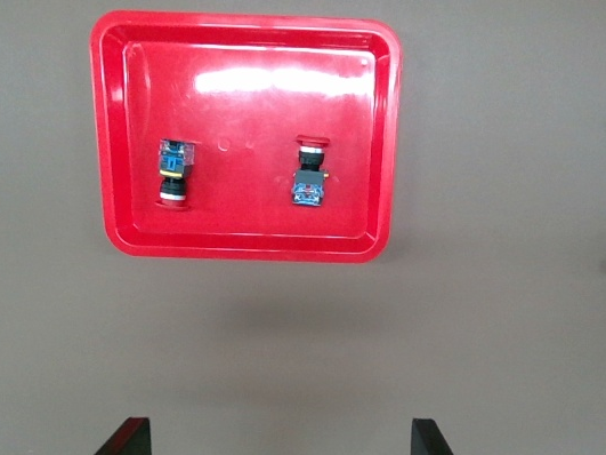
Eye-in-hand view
Q1. How much is the width of the red tray near (x=229, y=84)?
(A) 116 millimetres
(B) 554 millimetres
(C) 195 millimetres
(D) 329 millimetres
A1. D

